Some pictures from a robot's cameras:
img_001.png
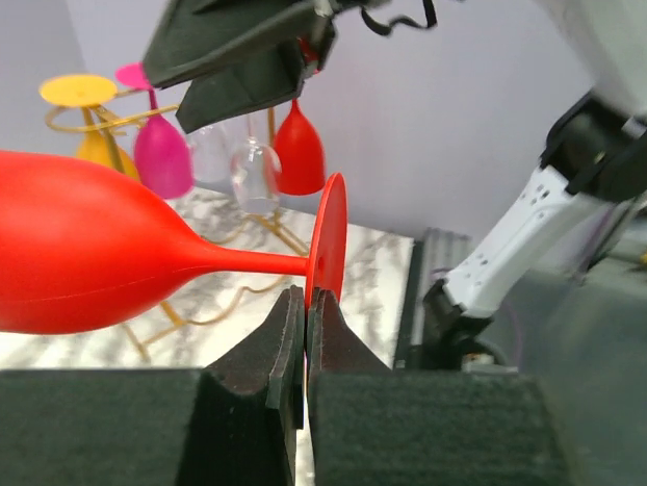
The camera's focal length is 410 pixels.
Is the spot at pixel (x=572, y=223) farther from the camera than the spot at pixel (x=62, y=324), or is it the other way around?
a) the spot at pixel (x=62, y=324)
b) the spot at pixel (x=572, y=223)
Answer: b
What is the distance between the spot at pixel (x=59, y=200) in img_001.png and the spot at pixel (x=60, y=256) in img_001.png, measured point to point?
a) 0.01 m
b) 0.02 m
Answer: b
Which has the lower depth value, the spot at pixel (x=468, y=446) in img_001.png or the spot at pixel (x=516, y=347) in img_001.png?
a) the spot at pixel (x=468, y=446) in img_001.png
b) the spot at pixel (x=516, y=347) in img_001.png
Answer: a
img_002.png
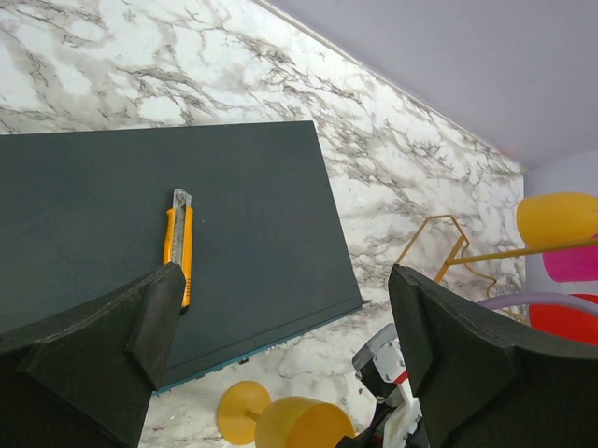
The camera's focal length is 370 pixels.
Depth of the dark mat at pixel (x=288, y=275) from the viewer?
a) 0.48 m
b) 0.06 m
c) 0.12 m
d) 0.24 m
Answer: a
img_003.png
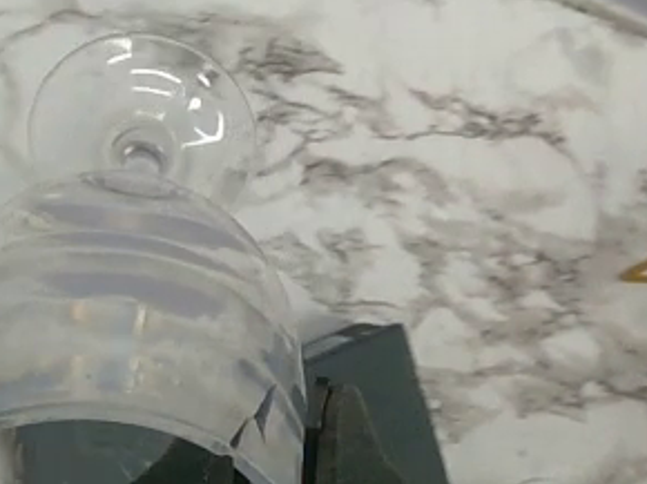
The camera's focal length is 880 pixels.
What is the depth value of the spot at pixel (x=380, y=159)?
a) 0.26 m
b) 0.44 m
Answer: b
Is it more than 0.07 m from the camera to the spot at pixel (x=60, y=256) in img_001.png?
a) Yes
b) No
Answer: a
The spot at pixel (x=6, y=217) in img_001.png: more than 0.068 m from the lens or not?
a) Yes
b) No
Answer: a
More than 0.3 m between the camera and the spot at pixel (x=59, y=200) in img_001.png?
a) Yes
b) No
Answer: b
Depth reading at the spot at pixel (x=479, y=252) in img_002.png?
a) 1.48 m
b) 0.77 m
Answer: b
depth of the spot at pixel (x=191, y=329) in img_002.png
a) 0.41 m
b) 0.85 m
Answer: a
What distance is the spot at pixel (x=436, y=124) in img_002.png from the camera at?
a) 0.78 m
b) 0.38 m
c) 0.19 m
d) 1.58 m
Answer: a
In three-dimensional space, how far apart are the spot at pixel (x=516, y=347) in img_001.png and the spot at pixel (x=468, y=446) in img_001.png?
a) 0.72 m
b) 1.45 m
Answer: a
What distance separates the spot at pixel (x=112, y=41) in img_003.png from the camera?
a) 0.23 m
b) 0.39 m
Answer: b
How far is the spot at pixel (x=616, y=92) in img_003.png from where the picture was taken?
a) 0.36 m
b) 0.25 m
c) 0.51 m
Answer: c
